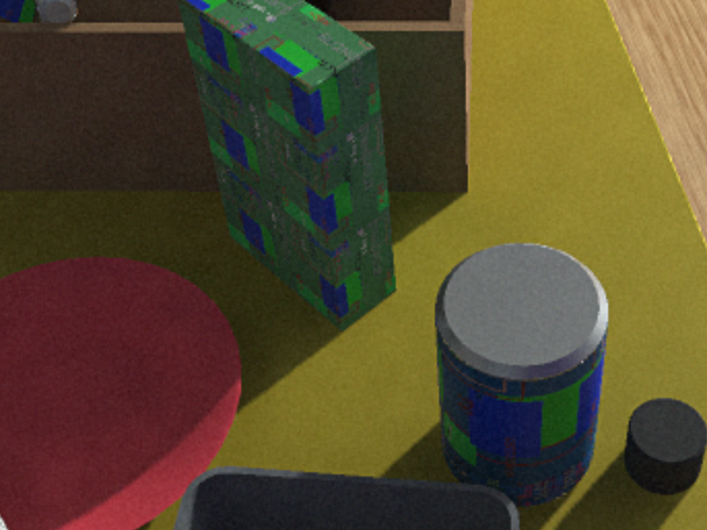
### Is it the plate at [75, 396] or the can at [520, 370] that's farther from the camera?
The plate

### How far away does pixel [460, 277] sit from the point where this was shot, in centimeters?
54.9 centimetres

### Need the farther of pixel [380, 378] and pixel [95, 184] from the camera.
Pixel [95, 184]

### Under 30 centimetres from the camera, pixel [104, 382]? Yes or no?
No

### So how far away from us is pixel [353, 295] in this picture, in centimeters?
66.0 centimetres

